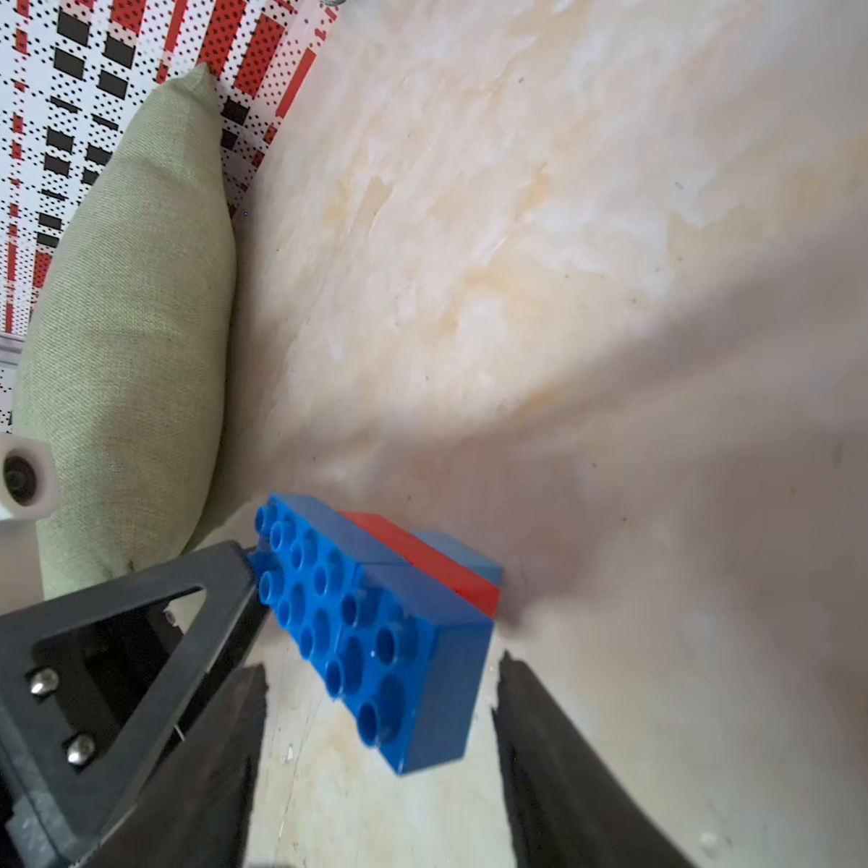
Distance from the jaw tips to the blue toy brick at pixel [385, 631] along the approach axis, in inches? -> ~0.8 inches.
